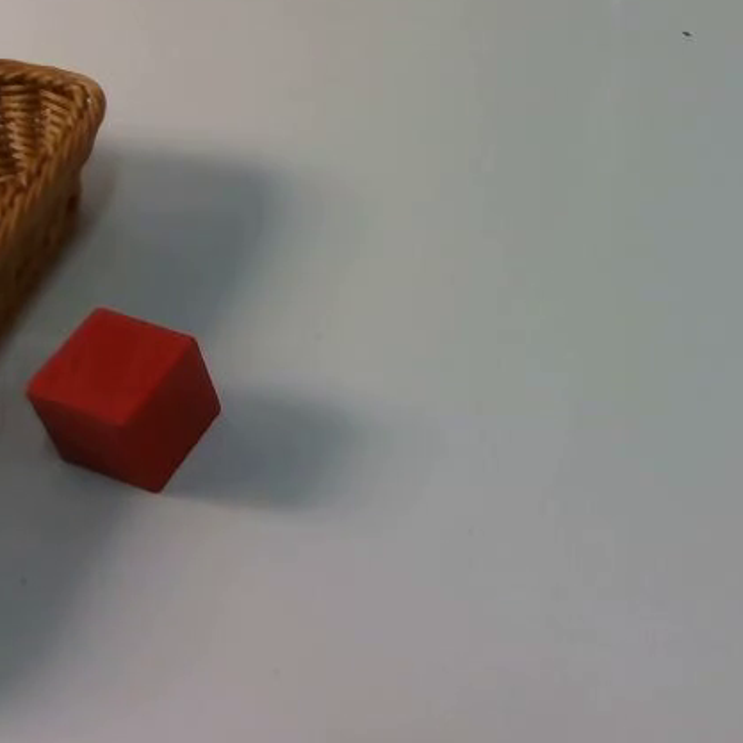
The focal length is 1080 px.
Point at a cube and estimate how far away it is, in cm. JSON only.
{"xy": [125, 396], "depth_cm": 42.9}
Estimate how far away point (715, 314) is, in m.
0.520
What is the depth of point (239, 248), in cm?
56.2
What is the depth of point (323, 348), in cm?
51.5
